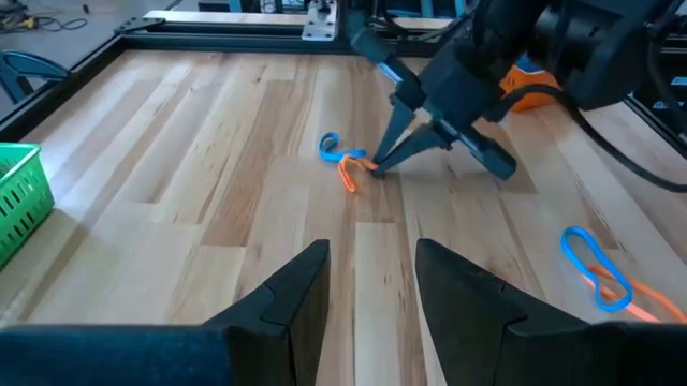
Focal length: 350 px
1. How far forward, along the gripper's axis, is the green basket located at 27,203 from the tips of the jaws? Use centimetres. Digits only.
15.6
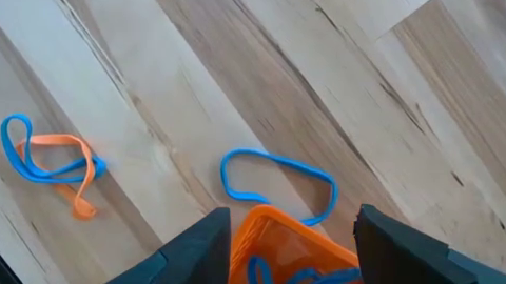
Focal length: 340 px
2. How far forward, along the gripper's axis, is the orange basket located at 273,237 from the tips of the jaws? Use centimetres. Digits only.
8.2
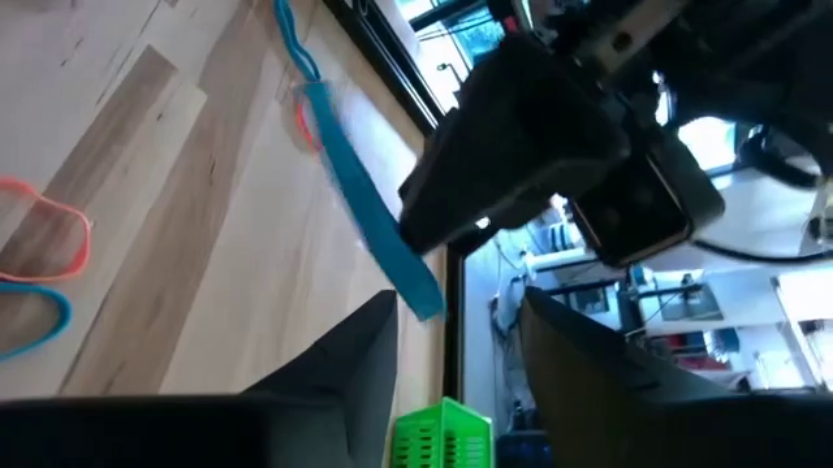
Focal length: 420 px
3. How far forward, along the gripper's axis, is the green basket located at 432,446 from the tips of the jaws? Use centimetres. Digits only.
17.1
